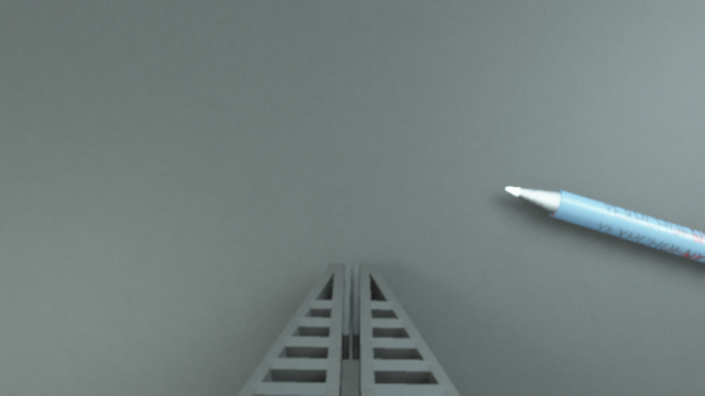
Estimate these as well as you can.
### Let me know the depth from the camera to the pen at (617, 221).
0.143 metres

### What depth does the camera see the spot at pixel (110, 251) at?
0.153 metres

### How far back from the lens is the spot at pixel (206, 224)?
0.155 metres

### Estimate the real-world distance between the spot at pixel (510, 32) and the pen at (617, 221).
0.078 metres

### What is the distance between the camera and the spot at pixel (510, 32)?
0.167 metres

